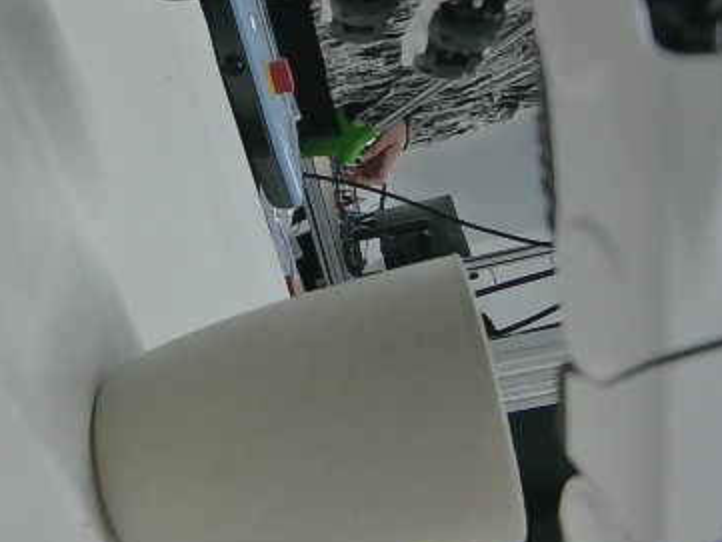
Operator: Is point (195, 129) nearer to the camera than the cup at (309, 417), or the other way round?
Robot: the cup at (309, 417)
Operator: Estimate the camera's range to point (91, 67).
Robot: 31cm
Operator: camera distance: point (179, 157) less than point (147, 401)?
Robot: no
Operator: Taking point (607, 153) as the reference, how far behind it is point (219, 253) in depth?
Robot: 39cm
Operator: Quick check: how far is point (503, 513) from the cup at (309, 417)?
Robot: 5cm
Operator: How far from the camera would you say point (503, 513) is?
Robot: 23cm
